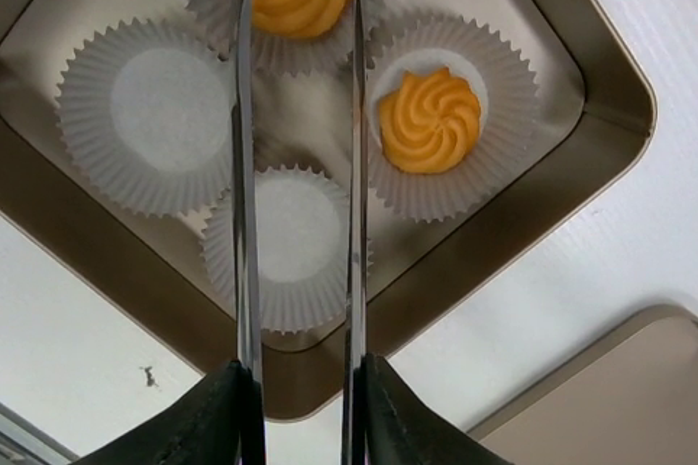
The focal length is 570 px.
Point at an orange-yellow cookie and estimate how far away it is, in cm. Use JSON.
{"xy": [429, 118], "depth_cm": 22.1}
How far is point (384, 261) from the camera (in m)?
0.264
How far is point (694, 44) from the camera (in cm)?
22.4
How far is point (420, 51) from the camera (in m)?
0.219
